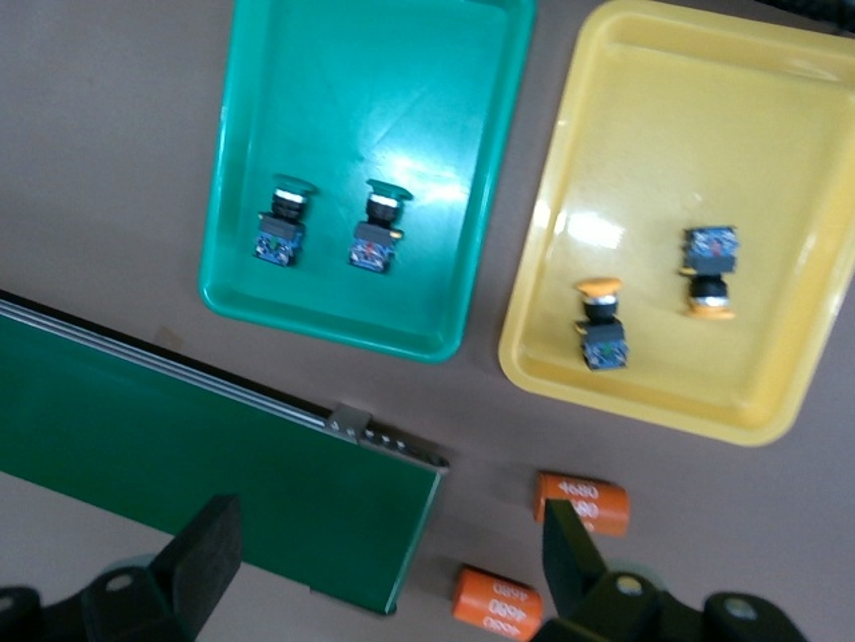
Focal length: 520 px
left/right + up/down from the gripper's centerline to the green tray located at (349, 92)
Report lengths in cm. Use a full sentence.
Answer:
Before approaching the green tray located at (349, 92), the arm must first move 6.0 cm to the left and 23.1 cm up.
Compute the distance along the gripper's forward axis from the finger tips to the green tray located at (349, 92). Report lengths in cm. Use a full sentence.
Answer:
Only counting the approach direction, the green tray located at (349, 92) is forward of the fingertip plane by 33.0 cm.
What is the separation between the fingertips and the yellow tray located at (702, 119), in cm? Use a full sentence.
Answer:
From the fingertips, the distance to the yellow tray located at (702, 119) comes to 43.5 cm.
